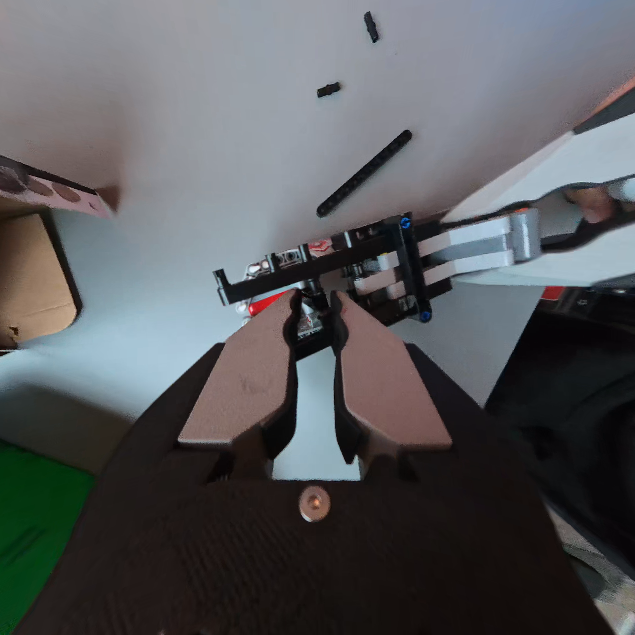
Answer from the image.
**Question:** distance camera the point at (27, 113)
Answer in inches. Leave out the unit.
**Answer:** 7.0

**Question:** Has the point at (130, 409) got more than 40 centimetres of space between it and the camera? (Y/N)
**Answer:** N

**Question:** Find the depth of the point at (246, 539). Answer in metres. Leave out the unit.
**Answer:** 0.045

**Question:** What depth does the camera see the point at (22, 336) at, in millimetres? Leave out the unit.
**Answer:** 197

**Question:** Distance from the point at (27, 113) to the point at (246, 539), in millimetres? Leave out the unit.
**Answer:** 286

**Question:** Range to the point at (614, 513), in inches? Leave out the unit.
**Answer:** 9.4

